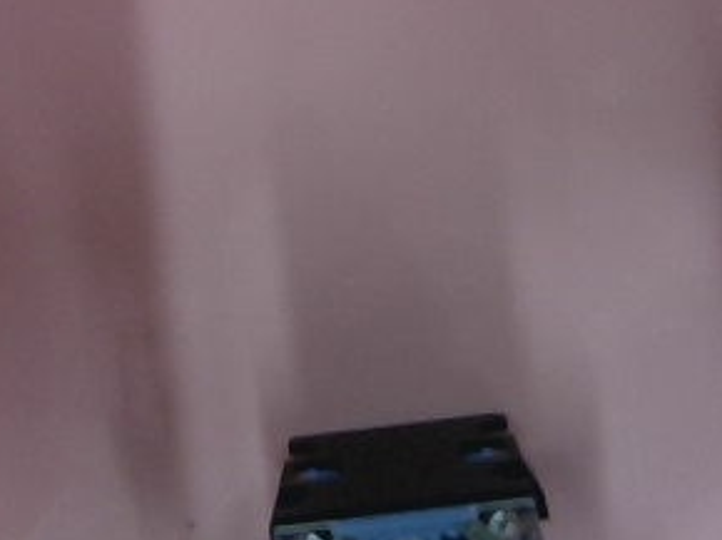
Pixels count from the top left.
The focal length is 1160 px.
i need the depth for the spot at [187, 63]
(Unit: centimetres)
15.6 centimetres.
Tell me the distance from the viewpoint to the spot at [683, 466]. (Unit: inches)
6.8 inches.
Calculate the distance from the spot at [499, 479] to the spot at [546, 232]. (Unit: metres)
0.036 metres.
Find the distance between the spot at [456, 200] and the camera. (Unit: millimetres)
162 millimetres.
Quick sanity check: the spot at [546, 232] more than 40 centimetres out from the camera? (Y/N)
N.
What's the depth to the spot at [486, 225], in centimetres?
16.3 centimetres.
